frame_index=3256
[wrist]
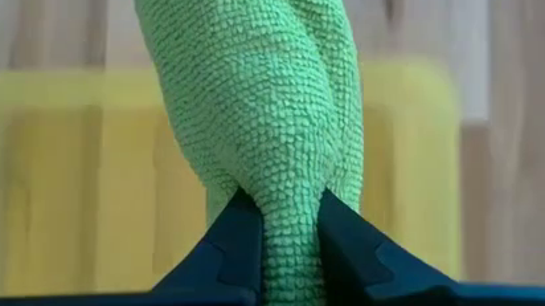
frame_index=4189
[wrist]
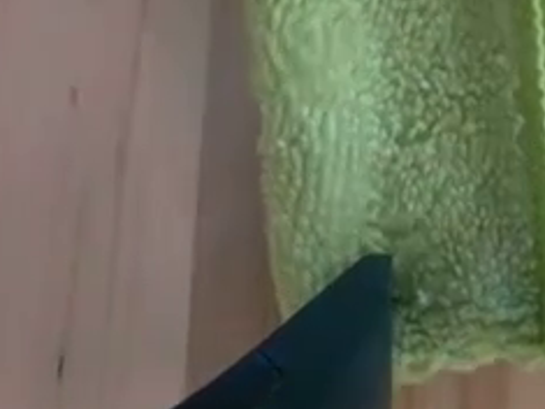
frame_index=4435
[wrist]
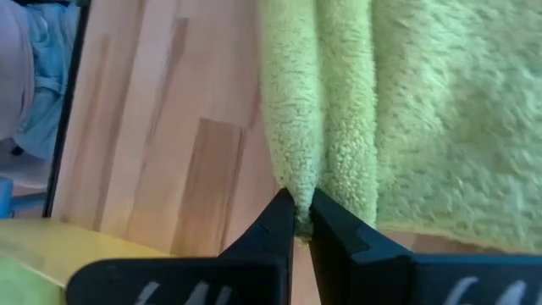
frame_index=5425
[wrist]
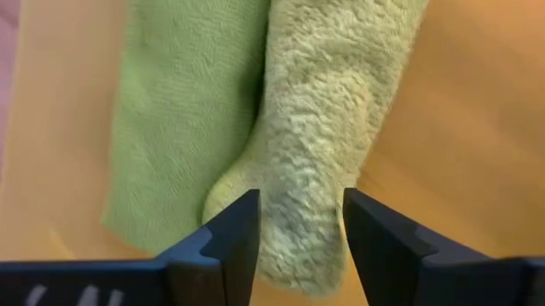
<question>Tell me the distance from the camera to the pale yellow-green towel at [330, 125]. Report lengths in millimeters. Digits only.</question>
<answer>105</answer>
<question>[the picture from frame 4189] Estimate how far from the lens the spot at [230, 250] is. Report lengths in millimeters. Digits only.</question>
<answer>122</answer>
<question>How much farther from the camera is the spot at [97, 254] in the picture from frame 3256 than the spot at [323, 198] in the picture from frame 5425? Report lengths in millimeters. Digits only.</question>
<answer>140</answer>
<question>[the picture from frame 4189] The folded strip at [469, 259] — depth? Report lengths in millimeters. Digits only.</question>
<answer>109</answer>
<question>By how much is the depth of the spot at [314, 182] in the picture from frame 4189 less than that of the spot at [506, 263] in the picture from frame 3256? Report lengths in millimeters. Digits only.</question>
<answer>115</answer>
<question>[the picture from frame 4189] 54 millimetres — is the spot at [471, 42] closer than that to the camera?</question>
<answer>No.</answer>
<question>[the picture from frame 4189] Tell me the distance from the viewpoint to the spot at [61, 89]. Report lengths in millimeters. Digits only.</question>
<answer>127</answer>
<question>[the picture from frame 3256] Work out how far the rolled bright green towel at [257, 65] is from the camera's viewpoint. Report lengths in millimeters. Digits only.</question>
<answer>98</answer>
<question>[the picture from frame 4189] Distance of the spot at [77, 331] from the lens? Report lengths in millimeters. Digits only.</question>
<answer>126</answer>
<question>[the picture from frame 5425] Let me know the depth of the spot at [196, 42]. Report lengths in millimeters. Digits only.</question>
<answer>127</answer>
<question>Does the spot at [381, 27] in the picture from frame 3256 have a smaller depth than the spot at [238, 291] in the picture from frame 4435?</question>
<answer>No.</answer>
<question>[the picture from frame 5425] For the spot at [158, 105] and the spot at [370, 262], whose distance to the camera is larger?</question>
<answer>spot at [158, 105]</answer>
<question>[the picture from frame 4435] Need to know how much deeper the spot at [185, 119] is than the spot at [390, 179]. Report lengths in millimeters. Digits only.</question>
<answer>75</answer>
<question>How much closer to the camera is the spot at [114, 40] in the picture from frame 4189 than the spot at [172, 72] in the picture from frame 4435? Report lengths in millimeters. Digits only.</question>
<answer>64</answer>
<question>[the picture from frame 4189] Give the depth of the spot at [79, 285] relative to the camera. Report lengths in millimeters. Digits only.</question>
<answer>126</answer>
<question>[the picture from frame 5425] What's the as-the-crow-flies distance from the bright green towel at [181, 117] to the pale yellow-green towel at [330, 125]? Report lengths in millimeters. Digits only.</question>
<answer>70</answer>
